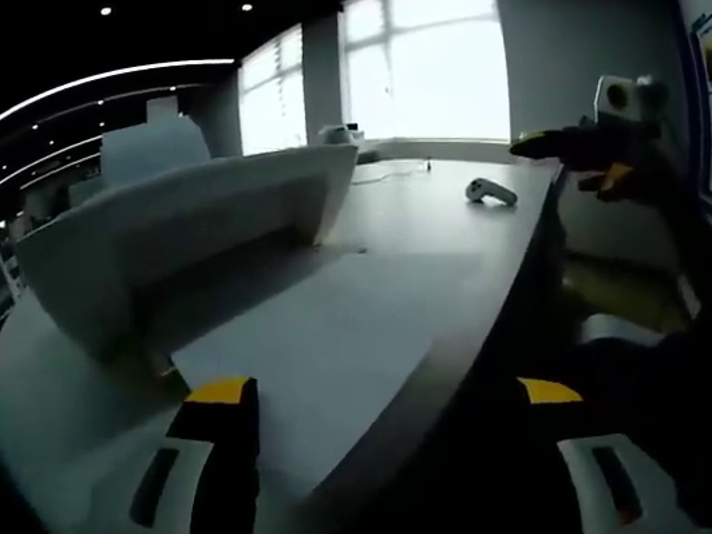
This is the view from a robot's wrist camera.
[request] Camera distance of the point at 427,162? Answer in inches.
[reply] 66.1in
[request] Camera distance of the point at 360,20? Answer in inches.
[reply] 87.9in
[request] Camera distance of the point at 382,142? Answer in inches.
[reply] 105.4in
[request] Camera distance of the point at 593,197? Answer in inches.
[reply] 61.1in
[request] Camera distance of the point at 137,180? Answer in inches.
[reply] 14.4in
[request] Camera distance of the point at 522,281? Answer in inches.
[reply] 12.3in
